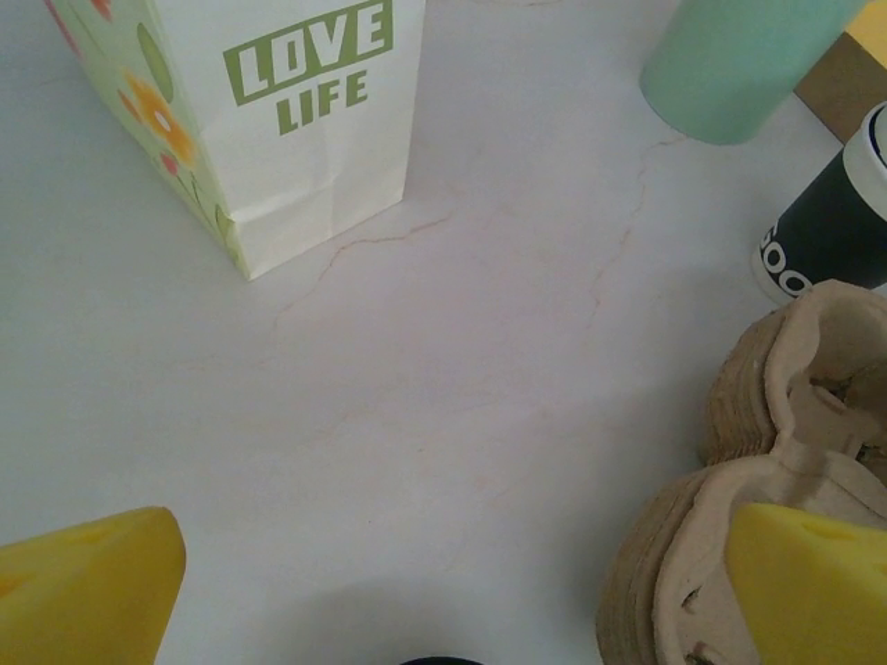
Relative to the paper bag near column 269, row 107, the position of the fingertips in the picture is lower.
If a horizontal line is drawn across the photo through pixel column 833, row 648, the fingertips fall above it.
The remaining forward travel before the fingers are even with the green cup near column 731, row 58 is 33.8 centimetres.
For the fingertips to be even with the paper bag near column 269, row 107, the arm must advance 16.9 centimetres.
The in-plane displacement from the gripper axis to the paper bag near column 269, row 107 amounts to 7.4 centimetres to the left and 5.9 centimetres up.
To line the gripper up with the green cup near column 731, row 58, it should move 18.9 centimetres to the right and 8.0 centimetres up.
